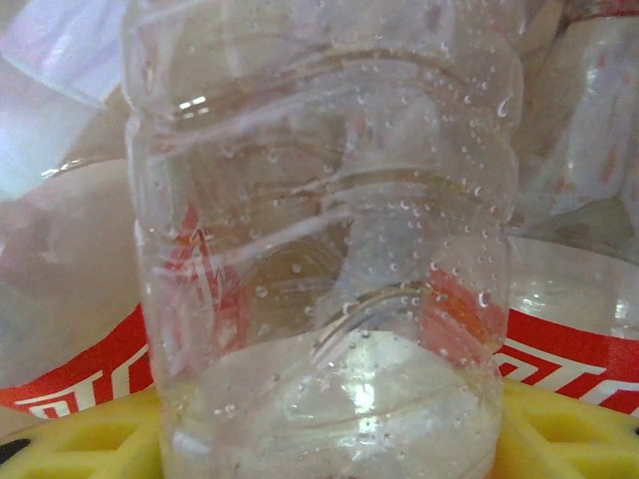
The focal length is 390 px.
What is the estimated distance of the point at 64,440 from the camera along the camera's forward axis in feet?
0.211

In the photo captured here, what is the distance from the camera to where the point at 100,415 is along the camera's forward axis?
0.072 m

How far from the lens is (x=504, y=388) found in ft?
0.258

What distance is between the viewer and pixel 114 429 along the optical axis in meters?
0.071

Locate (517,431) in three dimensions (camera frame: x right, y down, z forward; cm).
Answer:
(3.2, 3.1, 6.3)

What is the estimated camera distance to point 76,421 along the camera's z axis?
7.0 cm

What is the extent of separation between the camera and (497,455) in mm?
64

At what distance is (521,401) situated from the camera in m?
0.072

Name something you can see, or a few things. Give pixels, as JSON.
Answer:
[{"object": "clear bottle", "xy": [319, 249]}]

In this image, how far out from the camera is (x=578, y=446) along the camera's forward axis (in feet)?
0.194

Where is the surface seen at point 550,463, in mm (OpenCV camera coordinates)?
(32, 32, 55)
